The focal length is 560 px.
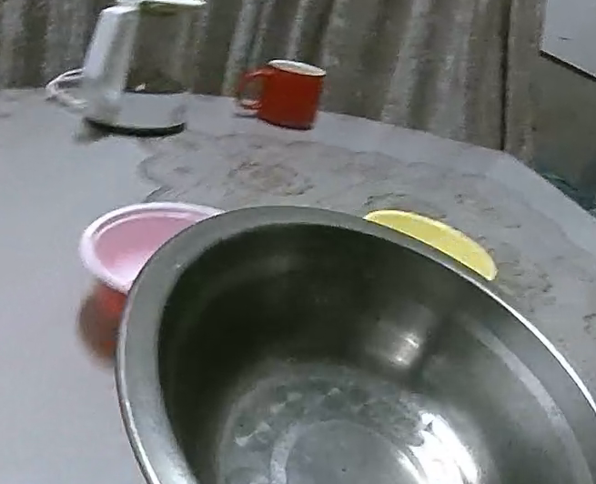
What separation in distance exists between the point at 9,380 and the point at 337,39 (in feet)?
6.302

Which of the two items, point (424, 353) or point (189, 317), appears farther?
point (424, 353)

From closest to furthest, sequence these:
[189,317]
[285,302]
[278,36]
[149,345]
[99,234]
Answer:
[149,345] < [189,317] < [285,302] < [99,234] < [278,36]

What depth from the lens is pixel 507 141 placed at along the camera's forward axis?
2.004 m

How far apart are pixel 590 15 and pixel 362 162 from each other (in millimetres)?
2330

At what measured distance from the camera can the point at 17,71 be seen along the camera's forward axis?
1.673 metres

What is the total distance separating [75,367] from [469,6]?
196.6 cm

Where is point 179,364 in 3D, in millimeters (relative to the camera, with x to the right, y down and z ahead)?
(-33, 33, 151)

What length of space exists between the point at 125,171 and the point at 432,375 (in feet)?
1.373

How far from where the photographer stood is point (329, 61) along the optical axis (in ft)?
6.575

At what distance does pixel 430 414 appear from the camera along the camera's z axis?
209 millimetres

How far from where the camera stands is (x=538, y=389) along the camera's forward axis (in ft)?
0.667

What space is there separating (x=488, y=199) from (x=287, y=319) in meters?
0.637

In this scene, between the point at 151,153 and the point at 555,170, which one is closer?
the point at 151,153

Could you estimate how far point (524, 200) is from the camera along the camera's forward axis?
837 millimetres

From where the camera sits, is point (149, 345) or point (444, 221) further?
point (444, 221)

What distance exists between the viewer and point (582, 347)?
0.461 meters

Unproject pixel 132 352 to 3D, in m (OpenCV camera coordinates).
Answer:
(-0.037, 0.024, 0.121)

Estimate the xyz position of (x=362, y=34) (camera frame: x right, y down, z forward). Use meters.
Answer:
(0.231, -0.788, 1.985)

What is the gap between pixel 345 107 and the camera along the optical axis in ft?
6.852

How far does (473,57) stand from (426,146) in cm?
119.6

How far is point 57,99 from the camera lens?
28.80 inches

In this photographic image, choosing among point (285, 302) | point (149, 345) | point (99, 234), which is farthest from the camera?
point (99, 234)
